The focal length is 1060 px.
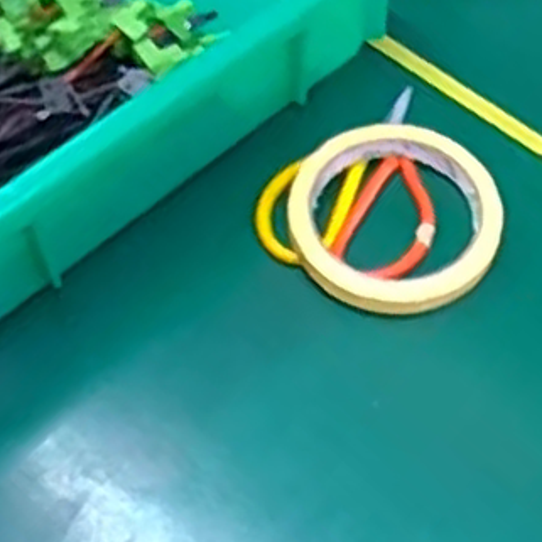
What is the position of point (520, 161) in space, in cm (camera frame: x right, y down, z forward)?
(12.1, -5.3, 50.4)

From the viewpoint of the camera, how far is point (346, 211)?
0.49 meters

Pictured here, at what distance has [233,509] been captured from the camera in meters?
0.42

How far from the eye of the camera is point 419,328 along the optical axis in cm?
45.8

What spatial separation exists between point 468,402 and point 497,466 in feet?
0.10

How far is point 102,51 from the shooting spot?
0.49m

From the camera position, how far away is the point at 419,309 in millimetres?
461

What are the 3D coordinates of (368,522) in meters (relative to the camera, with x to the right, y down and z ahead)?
(0.038, 0.098, 0.413)

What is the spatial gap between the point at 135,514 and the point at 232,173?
0.17m

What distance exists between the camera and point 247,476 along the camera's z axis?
426 mm

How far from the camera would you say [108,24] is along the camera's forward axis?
0.48 meters

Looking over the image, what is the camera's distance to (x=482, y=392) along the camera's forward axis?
1.443ft

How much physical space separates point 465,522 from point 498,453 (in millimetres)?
32

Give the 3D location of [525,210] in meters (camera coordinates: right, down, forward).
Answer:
(0.118, -0.028, 0.482)

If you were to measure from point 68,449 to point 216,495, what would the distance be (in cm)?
6.7

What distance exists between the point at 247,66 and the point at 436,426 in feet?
0.58

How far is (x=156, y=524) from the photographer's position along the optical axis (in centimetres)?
42.3
